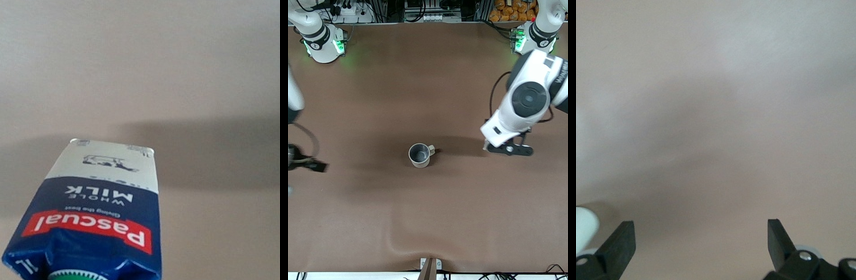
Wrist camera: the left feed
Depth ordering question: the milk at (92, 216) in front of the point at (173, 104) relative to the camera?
Yes.
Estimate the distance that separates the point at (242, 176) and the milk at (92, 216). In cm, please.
29 cm.
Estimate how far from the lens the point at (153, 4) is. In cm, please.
36 cm.
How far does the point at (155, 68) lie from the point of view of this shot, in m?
0.38 m.
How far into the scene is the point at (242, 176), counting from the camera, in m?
0.41 m.
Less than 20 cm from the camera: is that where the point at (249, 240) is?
No.
